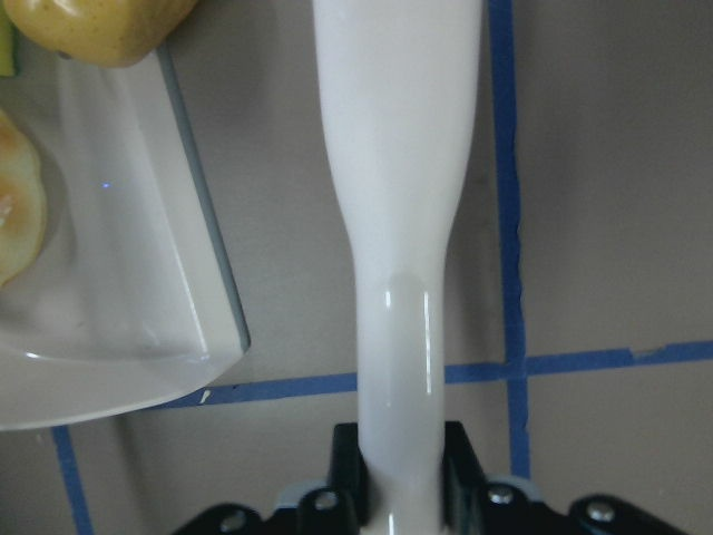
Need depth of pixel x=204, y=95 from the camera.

Looks like 232 mm.

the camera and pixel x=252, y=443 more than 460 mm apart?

no

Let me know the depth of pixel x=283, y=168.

Pixel x=283, y=168 sits about 236 mm away.

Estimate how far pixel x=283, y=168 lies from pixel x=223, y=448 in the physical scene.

roughly 149 mm

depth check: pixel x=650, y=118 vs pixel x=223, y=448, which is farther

Pixel x=223, y=448 is further away.

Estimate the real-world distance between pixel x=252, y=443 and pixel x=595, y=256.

Straight line: 193 mm.

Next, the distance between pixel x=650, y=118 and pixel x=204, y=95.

Approximately 196 mm.

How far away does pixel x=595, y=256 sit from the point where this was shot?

Roughly 238 mm.

